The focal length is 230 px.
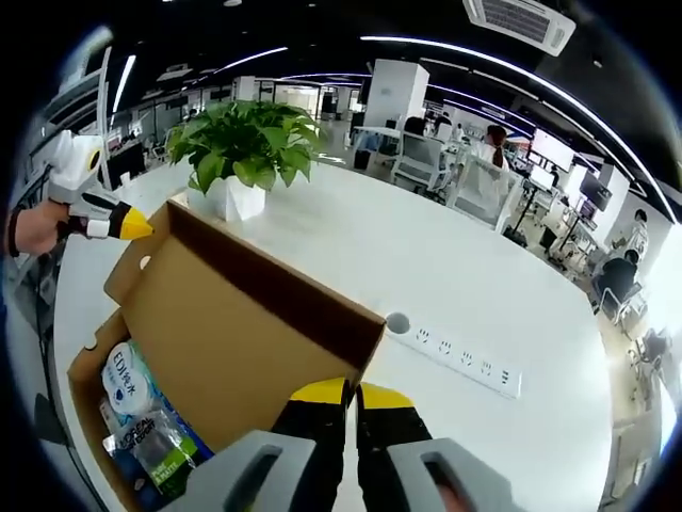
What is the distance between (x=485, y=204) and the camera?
5.165 feet

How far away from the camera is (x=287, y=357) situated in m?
0.151

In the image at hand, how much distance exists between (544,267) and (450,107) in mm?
6370

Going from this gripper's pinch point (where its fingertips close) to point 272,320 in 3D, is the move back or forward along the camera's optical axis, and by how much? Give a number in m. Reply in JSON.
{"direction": "forward", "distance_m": 0.035}

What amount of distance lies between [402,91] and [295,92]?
9.901 feet

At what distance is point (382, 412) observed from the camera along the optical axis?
7.6 cm

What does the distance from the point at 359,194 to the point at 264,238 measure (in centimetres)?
37.1

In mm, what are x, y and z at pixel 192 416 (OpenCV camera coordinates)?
(-124, 110, 117)

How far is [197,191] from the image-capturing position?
615mm

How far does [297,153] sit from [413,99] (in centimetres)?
507.7

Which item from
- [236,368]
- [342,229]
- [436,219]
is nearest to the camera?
[236,368]

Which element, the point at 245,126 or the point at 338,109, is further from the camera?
the point at 338,109

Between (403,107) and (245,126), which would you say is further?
(403,107)

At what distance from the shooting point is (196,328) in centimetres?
16.0

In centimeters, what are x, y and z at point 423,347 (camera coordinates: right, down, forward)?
(11.2, 10.9, 31.9)

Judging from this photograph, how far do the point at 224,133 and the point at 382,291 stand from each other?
0.435m

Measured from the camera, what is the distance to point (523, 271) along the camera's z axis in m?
0.535

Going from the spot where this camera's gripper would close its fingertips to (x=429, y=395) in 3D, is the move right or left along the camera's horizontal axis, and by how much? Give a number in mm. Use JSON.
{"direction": "right", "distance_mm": 97}

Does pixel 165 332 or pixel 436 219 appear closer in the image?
pixel 165 332

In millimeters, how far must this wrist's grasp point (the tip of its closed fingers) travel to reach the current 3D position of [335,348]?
30

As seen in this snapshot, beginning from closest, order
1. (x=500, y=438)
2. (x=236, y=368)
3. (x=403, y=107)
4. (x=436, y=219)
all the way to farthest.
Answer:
(x=236, y=368) < (x=500, y=438) < (x=436, y=219) < (x=403, y=107)

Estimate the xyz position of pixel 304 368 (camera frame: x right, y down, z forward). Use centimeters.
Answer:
(-3.3, 6.6, 14.8)

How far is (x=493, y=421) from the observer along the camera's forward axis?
227 mm

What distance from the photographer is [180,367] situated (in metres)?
0.138

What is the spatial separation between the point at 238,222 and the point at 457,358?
1.807ft

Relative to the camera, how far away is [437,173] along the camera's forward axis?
198.8cm

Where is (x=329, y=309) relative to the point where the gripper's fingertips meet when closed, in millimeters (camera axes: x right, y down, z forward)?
(-24, -35, 7)
